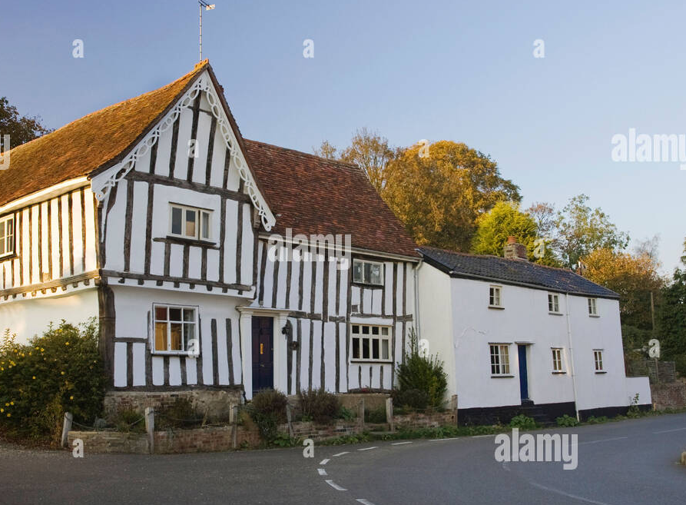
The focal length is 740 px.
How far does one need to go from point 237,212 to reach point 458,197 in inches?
1027

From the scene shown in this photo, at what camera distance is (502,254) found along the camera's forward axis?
41.0 metres

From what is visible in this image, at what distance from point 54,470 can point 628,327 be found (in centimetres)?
3836

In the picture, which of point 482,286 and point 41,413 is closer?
point 41,413

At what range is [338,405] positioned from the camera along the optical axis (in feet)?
63.5

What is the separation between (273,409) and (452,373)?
7.80m

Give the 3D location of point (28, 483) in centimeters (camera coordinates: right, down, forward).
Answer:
(-438, 321, 1002)

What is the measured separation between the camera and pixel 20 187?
770 inches

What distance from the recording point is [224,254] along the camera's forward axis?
61.6 feet

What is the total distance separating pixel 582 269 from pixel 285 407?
35739 millimetres

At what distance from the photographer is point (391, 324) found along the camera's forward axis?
2389 cm

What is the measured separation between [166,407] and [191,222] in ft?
15.3

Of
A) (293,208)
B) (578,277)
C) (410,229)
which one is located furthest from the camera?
(410,229)

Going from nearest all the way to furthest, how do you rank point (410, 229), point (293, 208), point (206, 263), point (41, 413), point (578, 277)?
point (41, 413) → point (206, 263) → point (293, 208) → point (578, 277) → point (410, 229)

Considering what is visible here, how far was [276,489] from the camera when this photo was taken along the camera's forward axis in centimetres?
1012

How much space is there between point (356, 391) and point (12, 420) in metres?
10.1

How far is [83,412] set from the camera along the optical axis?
15.4 metres

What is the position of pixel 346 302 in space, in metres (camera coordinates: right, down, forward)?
(0.09, 1.53, 22.64)

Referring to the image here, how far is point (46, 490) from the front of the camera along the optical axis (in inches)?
376

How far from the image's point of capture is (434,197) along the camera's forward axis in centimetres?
4233

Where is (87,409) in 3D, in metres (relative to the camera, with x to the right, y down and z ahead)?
(-5.45, 3.35, 15.50)

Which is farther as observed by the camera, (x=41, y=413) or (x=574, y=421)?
(x=574, y=421)

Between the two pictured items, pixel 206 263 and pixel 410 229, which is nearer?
pixel 206 263
